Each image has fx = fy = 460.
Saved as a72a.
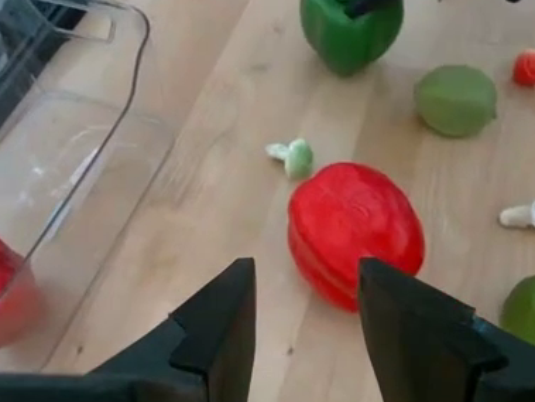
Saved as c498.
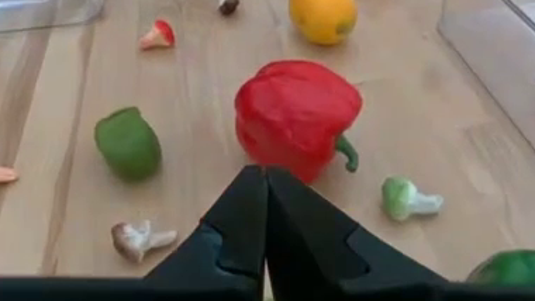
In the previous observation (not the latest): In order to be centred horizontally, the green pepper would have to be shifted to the left.
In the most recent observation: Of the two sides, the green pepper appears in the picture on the left.
